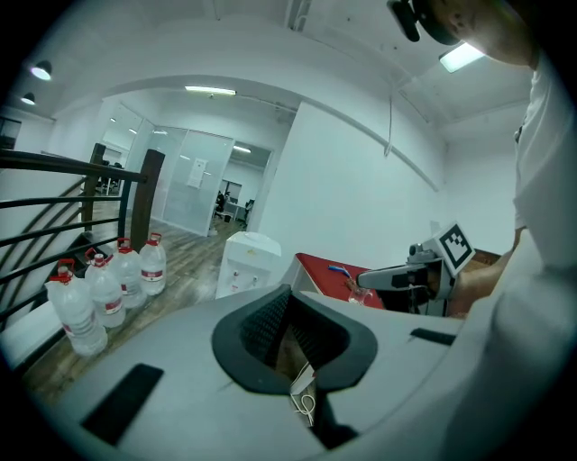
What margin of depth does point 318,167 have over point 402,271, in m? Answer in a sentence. The camera's distance to point 318,167 is greater than its distance to point 402,271 by 0.98 m.
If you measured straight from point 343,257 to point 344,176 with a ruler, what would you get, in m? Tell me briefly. Straight-line distance, point 343,257 to point 344,176: 0.78 m.
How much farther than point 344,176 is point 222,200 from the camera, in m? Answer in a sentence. Compared with point 344,176, point 222,200 is farther from the lens by 3.50 m.
